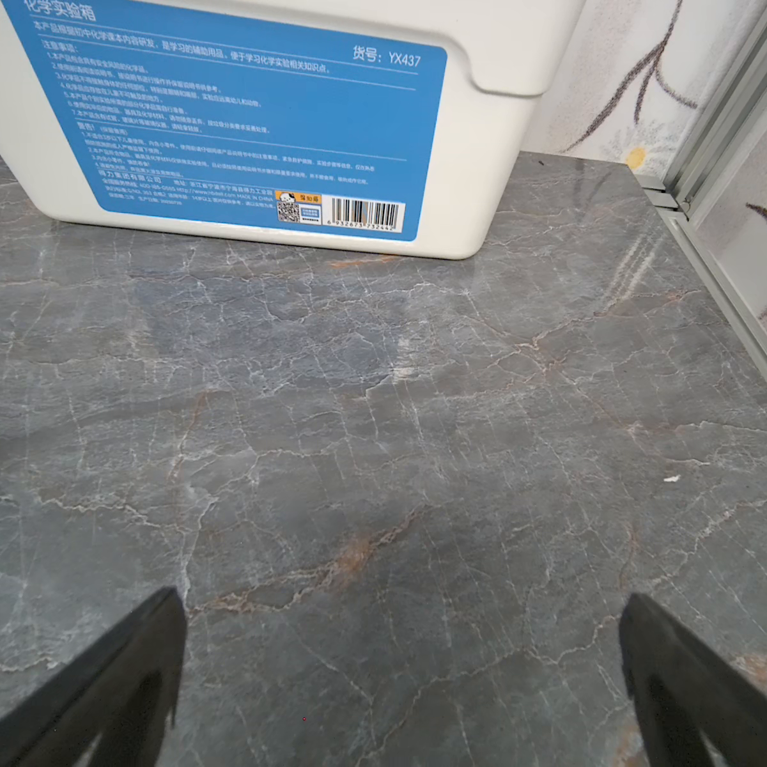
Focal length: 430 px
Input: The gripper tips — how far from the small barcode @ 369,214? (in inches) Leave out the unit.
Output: 8.2
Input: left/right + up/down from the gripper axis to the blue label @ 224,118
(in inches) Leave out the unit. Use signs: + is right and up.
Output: [-3.3, 3.8]
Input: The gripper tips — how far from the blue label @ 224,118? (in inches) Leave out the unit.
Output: 8.5
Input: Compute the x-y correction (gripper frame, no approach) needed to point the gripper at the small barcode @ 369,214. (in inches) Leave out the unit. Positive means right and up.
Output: [-0.7, 2.1]
